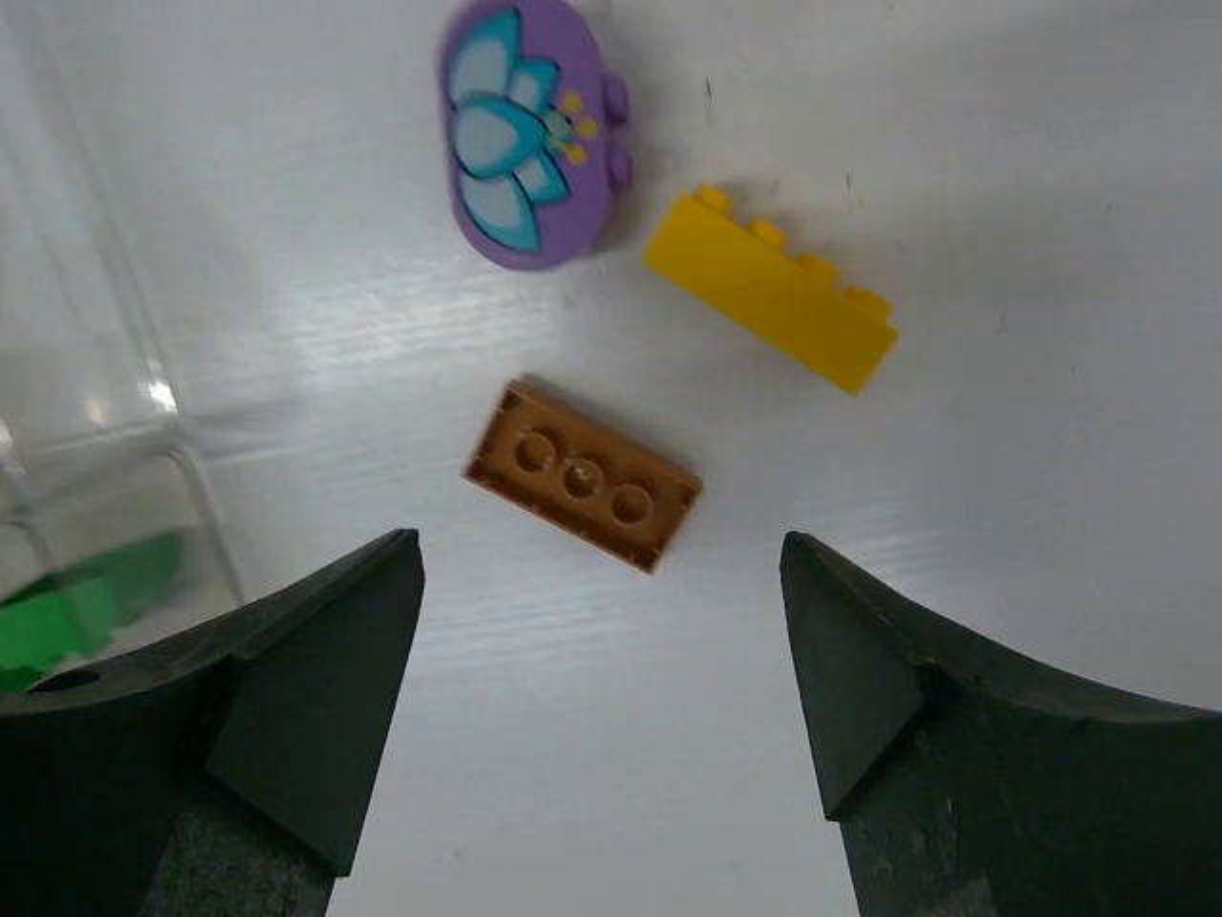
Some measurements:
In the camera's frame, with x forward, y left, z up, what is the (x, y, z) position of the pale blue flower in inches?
(6.9, 0.9, 3.0)
